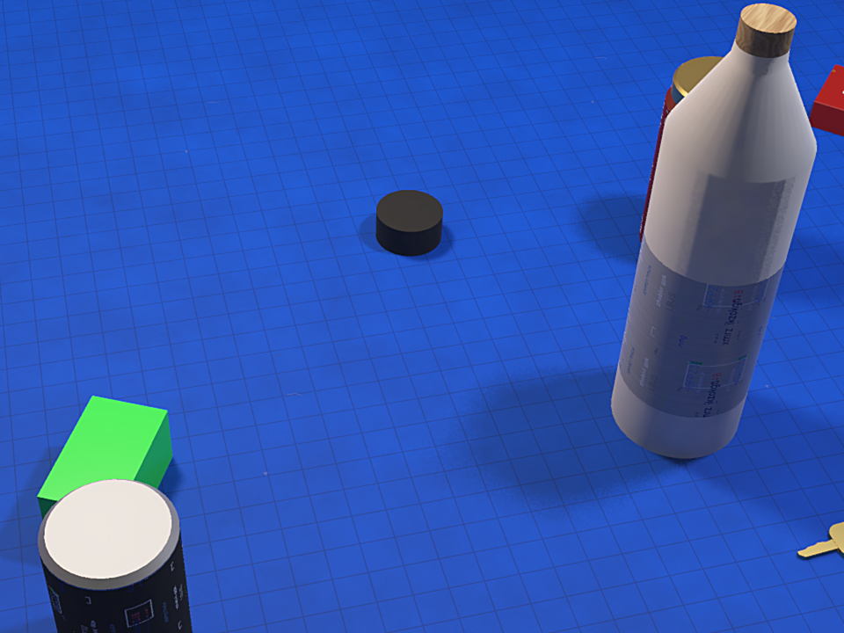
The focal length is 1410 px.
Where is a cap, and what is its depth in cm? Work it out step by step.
Location: (409, 222)
Edges: (376, 223), (441, 223)
Size in the image = 441 - 376 = 65 px
True size ≈ 5.0 cm
Distance = focal length · true size / size in the image = 1410 · 5.0 / 65 = 108.5 cm
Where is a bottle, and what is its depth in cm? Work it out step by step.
Location: (715, 244)
Edges: (648, 210), (788, 250)
Size in the image = √((788 - 648)² + (250 - 210)²) = 146 px
True size ≈ 8.6 cm
Distance = focal length · true size / size in the image = 1410 · 8.6 / 146 = 83.1 cm
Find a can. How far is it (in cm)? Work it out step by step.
Location: (115, 561)
Edges: (43, 568), (182, 552)
Size in the image = √((182 - 43)² + (568 - 552)²) = 140 px
True size ≈ 7.1 cm
Distance = focal length · true size / size in the image = 1410 · 7.1 / 140 = 71.5 cm
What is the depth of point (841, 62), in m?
1.317
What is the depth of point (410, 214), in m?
1.086
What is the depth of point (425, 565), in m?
0.874
